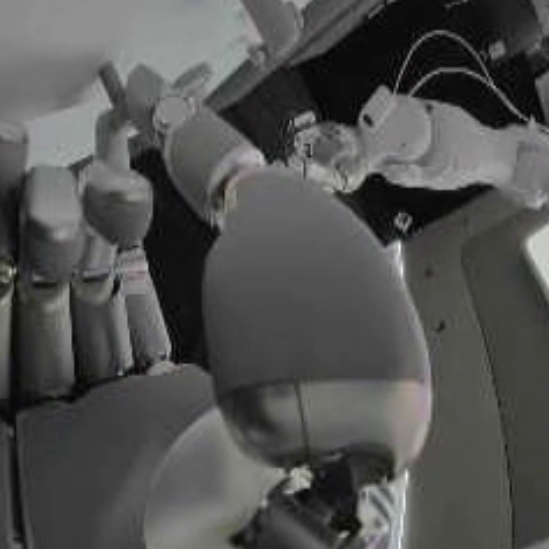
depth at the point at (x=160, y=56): 0.150 m.
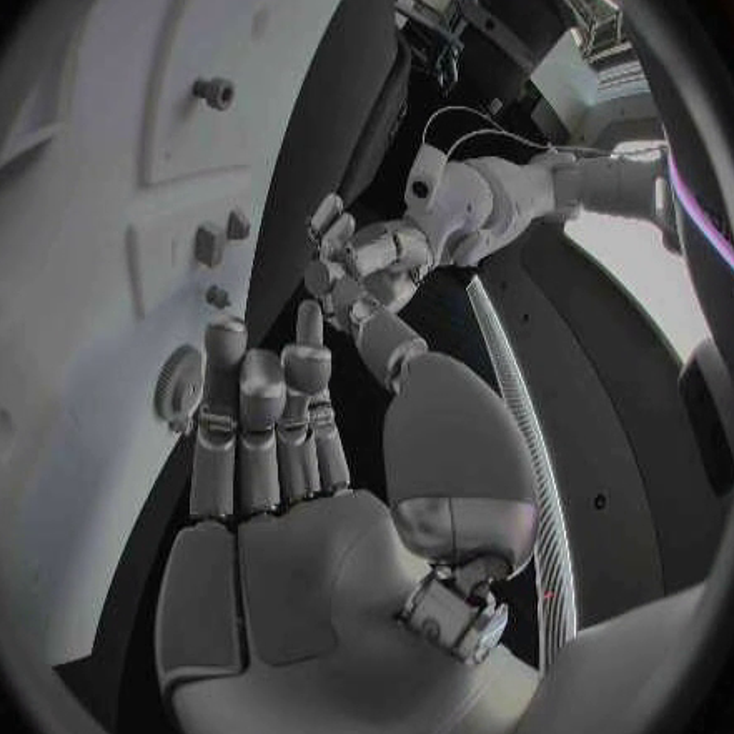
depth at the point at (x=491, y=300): 2.360 m.
